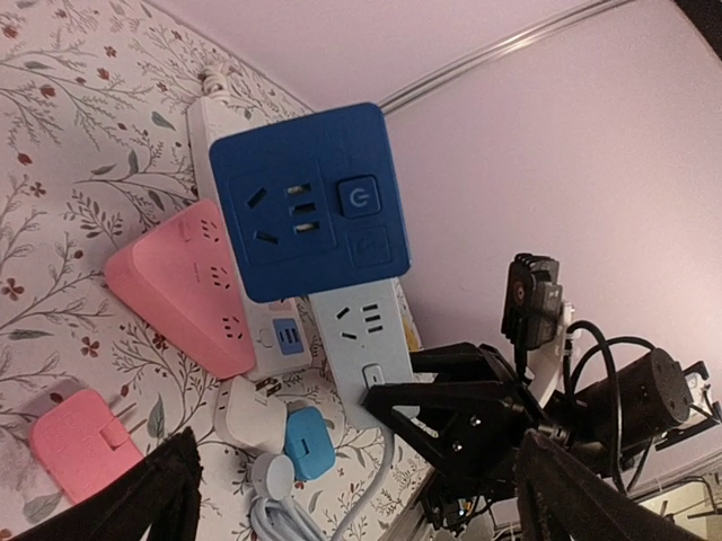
Measured sideways from the fingers, the position of the white plug near (x=249, y=417) is 8 cm to the left.
In the gripper's forward direction, the gap from the tips to the white plug near (x=249, y=417) measures 14 cm.
Straight-line range from the fingertips to the white power strip near (x=359, y=321): 11 cm.
